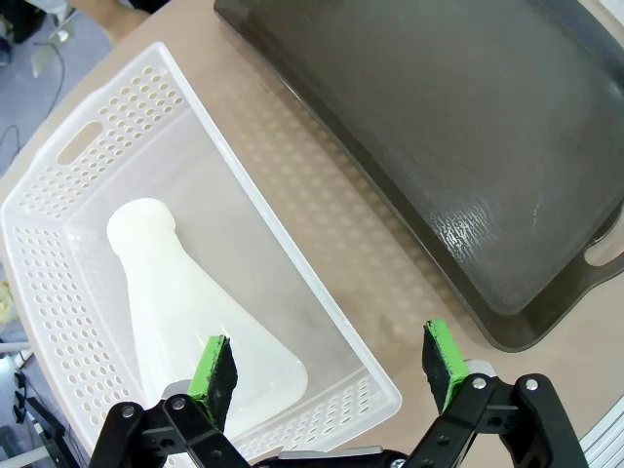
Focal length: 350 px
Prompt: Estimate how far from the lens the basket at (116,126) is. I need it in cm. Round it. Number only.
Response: 25

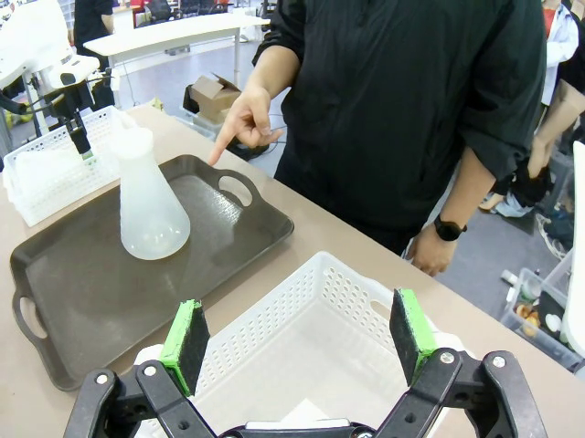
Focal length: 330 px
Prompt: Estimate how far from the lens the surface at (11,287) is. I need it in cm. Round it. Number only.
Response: 38

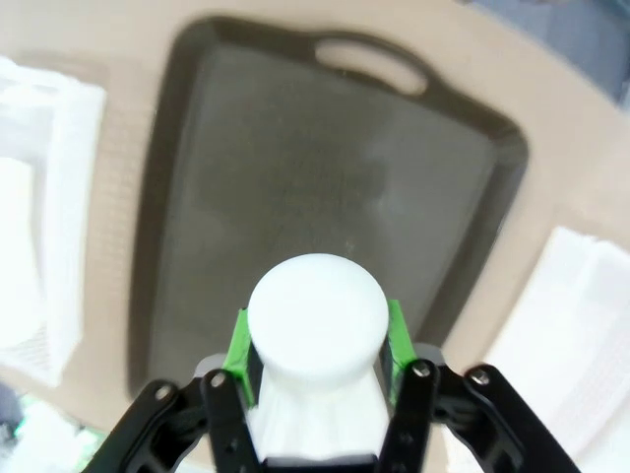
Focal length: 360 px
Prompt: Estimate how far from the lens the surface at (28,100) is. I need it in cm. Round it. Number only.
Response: 24

